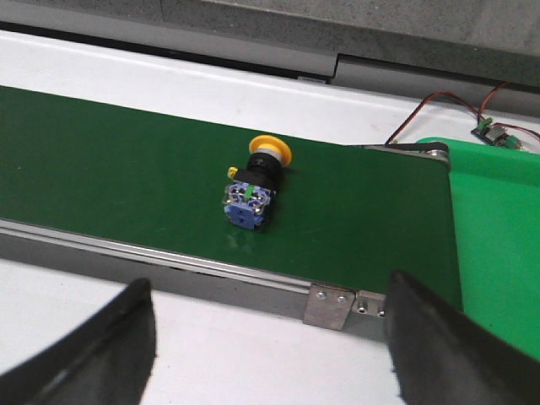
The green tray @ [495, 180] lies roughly 17.2 inches from the fingertips.
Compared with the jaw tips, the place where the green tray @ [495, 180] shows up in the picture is higher.
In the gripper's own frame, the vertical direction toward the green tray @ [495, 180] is down.
